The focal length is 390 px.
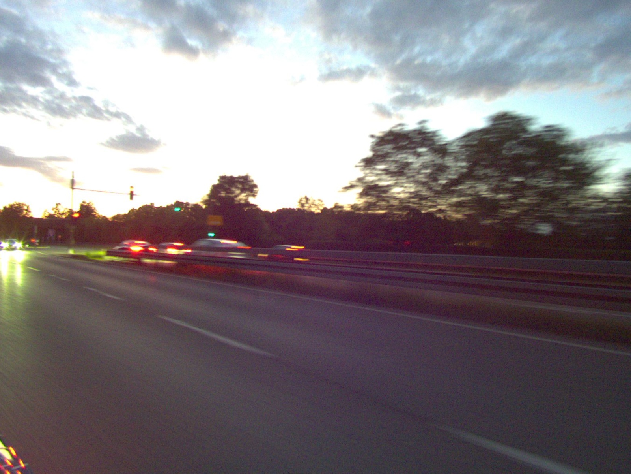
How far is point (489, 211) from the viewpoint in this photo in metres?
27.6

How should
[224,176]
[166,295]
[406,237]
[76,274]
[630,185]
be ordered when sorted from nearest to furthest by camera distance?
[166,295], [76,274], [630,185], [406,237], [224,176]

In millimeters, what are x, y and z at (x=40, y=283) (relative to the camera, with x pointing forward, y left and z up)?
(12780, 9194, -1517)

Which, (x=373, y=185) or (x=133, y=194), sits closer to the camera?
(x=373, y=185)

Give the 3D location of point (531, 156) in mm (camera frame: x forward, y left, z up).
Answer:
(27653, -14833, 5372)

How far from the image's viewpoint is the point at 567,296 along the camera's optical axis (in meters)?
6.47

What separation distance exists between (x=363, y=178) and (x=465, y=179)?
8853 millimetres

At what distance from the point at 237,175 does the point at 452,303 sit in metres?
51.4

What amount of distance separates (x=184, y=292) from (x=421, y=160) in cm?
2737

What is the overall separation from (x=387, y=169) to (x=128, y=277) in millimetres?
25783

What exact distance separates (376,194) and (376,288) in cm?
2442

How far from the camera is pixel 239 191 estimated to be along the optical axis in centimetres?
5349

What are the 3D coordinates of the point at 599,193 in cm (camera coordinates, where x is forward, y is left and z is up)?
(3152, -2207, 329)

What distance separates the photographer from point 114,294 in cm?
1024

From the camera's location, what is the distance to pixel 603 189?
34.3m

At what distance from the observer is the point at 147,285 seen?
12325 millimetres

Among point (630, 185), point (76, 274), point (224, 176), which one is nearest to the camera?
point (76, 274)

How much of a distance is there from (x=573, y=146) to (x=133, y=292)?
102 ft

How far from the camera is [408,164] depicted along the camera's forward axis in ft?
113

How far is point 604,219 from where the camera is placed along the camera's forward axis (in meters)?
28.6

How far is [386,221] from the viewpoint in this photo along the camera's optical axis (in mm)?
34548

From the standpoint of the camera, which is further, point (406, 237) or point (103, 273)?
point (406, 237)
